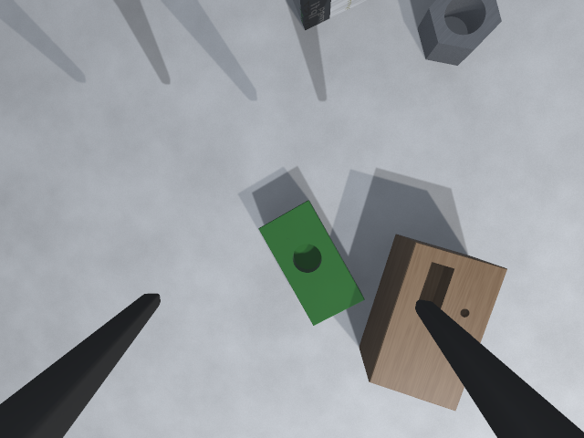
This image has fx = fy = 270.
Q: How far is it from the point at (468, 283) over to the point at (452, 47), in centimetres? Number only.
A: 14.6
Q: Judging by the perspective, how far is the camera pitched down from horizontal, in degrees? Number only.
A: 84
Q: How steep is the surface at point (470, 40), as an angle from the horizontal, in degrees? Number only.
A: 0
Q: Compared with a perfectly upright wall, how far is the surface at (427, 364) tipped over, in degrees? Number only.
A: 90
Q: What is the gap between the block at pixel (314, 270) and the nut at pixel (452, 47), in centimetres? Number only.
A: 12.7
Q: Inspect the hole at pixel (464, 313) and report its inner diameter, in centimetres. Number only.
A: 0.5
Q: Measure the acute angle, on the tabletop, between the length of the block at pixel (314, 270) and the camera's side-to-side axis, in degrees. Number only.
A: 60
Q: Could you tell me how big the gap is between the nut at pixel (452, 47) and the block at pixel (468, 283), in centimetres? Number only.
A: 12.4
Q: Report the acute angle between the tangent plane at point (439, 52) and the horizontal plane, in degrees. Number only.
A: 90
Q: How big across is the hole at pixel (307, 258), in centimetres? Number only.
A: 2.0
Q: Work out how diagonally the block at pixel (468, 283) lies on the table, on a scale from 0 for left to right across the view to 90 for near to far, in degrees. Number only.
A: 74
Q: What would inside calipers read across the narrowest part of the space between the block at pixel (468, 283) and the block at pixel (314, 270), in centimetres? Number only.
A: 1.2
